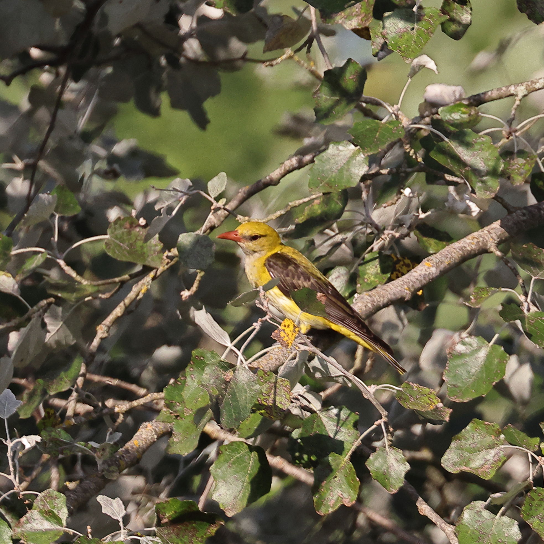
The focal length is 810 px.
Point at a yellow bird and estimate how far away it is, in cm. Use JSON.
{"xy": [298, 278], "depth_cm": 84.7}
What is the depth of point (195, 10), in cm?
75.3
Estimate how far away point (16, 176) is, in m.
0.745
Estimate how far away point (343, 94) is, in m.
0.682
